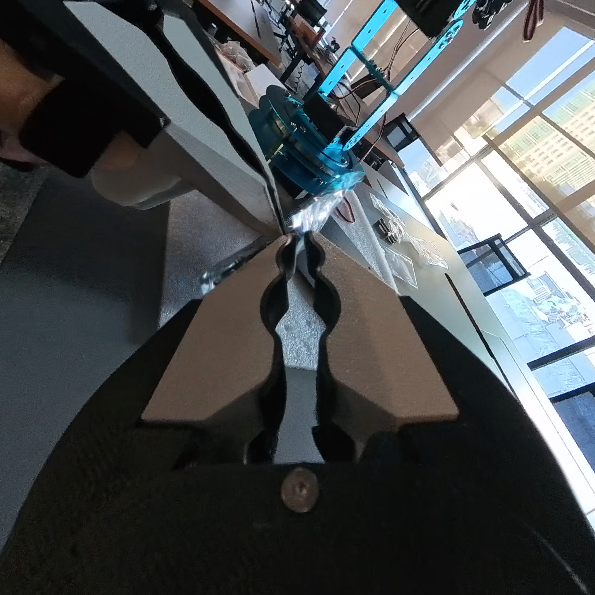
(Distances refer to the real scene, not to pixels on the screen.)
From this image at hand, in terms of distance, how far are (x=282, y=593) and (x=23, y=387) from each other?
13.6 centimetres

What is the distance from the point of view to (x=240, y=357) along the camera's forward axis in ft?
0.261

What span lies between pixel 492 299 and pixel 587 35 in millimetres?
2962

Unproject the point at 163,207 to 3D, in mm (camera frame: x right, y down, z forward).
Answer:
(-94, -66, 227)

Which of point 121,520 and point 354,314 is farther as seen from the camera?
point 354,314

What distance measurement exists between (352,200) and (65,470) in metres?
0.465

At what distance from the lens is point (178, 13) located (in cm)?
12.9

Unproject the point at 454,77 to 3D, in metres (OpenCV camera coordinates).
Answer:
(2.215, -3.105, 4.171)

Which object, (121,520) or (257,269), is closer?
(121,520)

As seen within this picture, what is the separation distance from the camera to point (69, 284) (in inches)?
6.38

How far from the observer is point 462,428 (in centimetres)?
6.5

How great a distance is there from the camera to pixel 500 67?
3744mm

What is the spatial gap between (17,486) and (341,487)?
126 millimetres

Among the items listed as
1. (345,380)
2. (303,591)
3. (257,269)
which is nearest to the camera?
(303,591)

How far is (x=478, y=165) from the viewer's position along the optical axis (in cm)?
388.0

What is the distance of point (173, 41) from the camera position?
12.0 cm

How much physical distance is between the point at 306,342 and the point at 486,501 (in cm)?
19.7

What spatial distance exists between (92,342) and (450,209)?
462.1cm

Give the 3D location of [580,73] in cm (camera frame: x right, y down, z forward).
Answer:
(304.3, -241.7, 314.8)

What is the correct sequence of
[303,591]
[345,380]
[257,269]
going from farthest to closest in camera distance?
[257,269], [345,380], [303,591]

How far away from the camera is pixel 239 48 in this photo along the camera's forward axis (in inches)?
58.59

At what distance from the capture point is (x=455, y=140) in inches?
162.71
